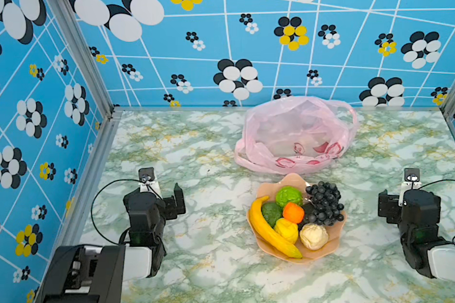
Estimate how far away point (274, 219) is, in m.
0.897
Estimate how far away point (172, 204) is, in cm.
85.2
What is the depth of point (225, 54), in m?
1.100
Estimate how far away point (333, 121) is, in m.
1.048
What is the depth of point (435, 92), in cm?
121.7
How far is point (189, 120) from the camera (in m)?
1.199
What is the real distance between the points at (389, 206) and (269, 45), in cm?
57.6
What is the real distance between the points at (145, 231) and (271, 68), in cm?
66.2
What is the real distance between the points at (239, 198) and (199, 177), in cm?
14.1
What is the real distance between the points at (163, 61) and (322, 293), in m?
0.811
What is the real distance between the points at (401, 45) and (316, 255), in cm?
68.0
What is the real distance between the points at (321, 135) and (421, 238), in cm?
49.2
